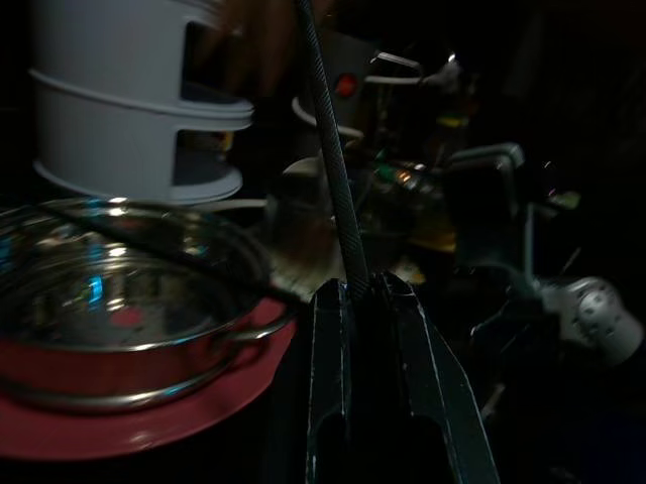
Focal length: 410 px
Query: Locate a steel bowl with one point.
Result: (121, 301)
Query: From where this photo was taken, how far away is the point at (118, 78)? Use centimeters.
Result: Approximately 37.2 centimetres.
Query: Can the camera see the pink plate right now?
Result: Yes.
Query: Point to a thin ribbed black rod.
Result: (328, 151)
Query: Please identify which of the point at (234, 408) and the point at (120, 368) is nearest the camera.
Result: The point at (120, 368).
